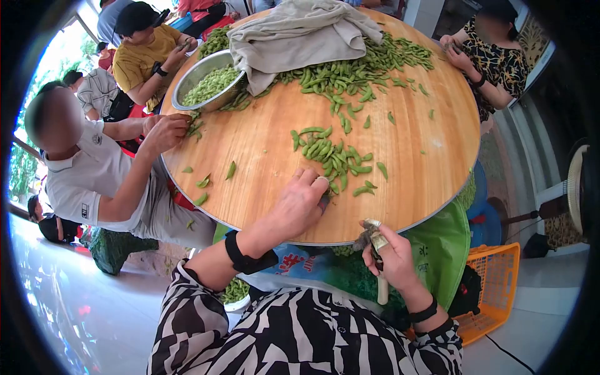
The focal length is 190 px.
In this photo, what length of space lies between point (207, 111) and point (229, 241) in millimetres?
381

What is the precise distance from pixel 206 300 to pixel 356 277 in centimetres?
31.5

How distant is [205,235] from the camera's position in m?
0.611

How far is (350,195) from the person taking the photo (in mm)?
370

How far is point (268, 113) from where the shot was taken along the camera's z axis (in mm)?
436

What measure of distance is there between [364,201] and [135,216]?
831mm

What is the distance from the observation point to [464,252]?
327 millimetres

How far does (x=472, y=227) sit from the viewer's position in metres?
0.841

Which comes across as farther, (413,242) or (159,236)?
(159,236)

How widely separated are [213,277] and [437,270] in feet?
1.662

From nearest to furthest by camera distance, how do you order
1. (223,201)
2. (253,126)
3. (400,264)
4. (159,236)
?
(400,264)
(223,201)
(253,126)
(159,236)

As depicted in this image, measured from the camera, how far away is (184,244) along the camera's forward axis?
23.53 inches

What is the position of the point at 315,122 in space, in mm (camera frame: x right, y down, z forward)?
(31, -166, 414)

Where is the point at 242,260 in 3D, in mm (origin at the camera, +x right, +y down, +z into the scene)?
(-94, 103, 282)

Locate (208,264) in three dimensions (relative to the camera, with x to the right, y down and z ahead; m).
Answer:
(-0.147, 0.109, 0.264)

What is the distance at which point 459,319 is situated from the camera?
367mm

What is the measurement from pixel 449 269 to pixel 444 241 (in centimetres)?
7.5

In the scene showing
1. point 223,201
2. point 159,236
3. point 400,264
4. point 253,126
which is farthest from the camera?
point 159,236

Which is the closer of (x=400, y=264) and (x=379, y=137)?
(x=400, y=264)

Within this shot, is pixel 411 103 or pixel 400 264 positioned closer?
pixel 400 264

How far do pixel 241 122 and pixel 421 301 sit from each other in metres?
0.537

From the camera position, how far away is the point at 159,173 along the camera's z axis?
26.81 inches

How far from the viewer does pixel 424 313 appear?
9.28 inches
